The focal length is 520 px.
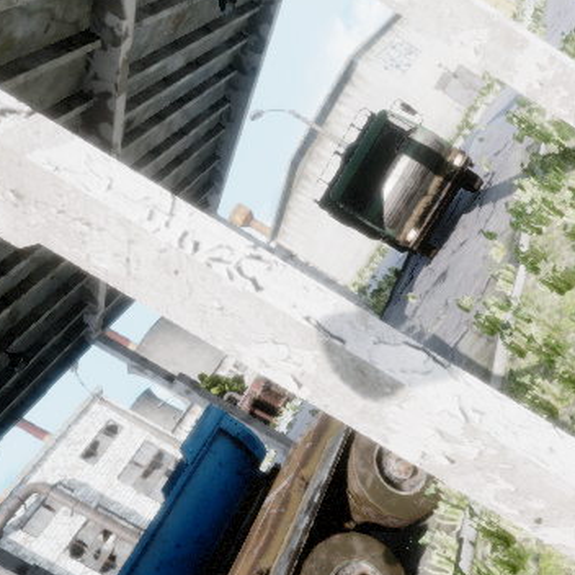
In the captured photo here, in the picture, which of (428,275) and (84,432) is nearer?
(428,275)

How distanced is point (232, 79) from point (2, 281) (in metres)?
9.50

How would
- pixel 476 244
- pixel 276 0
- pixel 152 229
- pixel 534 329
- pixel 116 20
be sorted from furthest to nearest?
pixel 276 0 > pixel 476 244 > pixel 116 20 > pixel 534 329 > pixel 152 229

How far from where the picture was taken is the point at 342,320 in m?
2.72

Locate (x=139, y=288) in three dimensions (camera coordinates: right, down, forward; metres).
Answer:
(-0.81, 0.01, 3.03)

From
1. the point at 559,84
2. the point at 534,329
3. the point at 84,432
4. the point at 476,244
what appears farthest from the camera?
the point at 84,432

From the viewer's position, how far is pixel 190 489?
33.1 ft

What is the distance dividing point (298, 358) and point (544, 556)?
275cm

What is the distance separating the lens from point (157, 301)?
9.97 feet

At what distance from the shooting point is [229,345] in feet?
9.92

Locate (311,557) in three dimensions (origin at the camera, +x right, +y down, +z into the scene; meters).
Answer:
(0.26, 2.73, 5.18)

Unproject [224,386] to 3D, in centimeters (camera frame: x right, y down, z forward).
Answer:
(-721, 1198, 6368)

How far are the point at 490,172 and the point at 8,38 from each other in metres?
11.7

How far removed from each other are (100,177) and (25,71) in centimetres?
687

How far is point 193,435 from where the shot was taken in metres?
10.6

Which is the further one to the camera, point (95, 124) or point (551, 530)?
point (95, 124)

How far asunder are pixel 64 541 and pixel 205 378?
114 ft

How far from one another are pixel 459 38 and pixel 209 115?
1098cm

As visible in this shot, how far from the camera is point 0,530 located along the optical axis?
27.8 meters

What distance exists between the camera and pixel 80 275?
14.5m

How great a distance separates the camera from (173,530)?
31.5 feet

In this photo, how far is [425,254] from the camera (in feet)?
49.5
